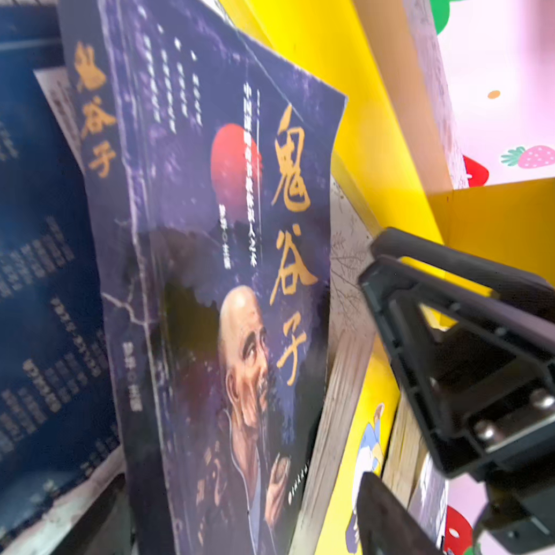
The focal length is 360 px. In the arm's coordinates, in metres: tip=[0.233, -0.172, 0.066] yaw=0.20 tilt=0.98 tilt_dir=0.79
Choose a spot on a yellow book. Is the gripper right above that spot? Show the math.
Yellow book: pixel (368, 420)
Where the gripper would land: (201, 474)
Gap right in the picture ≈ 0.160 m
Gap up in the picture ≈ -0.029 m, after correcting for the viewing angle (in raw pixels, the point is above the landing spot)
Picture right, in the arm's axes = (cos(yaw), sin(yaw)) = (cos(0.20), sin(0.20)) = (0.980, 0.199)
Picture up, in the arm's axes = (-sin(yaw), cos(yaw)) = (-0.199, 0.980)
Move = gap right × picture right + gap up × picture up = 0.160 × (0.980, 0.199) + (-0.029) × (-0.199, 0.980) = (0.163, 0.003) m
Goal = tip + move = (0.233, -0.172) + (0.163, 0.003) = (0.396, -0.169) m
Length of the move = √(0.163² + 0.003²) = 0.163 m
Lined up (within 0.02 m)? 0.163 ≥ 0.02, so no
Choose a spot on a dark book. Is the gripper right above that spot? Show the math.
Dark book: pixel (211, 127)
Where the gripper would land: (201, 474)
Gap right in the picture ≈ 0.008 m
Gap up in the picture ≈ 0.098 m
Picture right, in the arm's axes = (cos(yaw), sin(yaw)) = (cos(0.20), sin(0.20)) = (0.980, 0.199)
Picture up, in the arm's axes = (-sin(yaw), cos(yaw)) = (-0.199, 0.980)
Move = gap right × picture right + gap up × picture up = 0.008 × (0.980, 0.199) + 0.098 × (-0.199, 0.980) = (-0.012, 0.098) m
Goal = tip + move = (0.233, -0.172) + (-0.012, 0.098) = (0.221, -0.074) m
Length of the move = √((-0.012)² + 0.098²) = 0.099 m
Lined up (within 0.02 m)? 0.099 ≥ 0.02, so no
